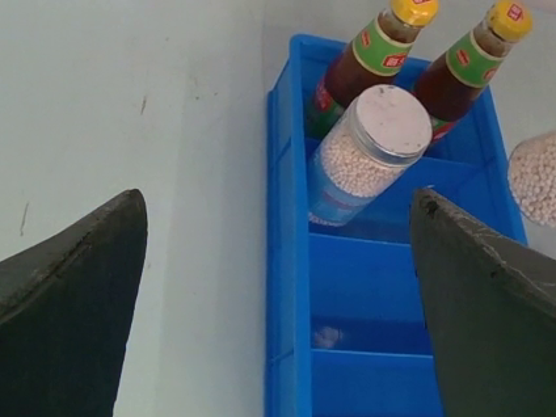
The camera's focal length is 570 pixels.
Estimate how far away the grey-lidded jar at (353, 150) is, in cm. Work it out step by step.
Physical size ≈ 5.7 cm
Endpoints: (331, 128), (389, 186)
Size in pixels = √((389 − 331)² + (186 − 128)²) = 82 px
Distance from the camera = focal length × physical size / size in pixels = 570 × 5.7 / 82 = 39.6 cm
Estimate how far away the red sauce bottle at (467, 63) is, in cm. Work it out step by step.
Physical size ≈ 3.9 cm
Endpoints: (451, 48), (487, 83)
Size in pixels = √((487 − 451)² + (83 − 48)²) = 50 px
Distance from the camera = focal length × physical size / size in pixels = 570 × 3.9 / 50 = 44.5 cm
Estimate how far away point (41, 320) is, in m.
0.083
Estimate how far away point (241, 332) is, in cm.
42.9
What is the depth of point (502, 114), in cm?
64.4
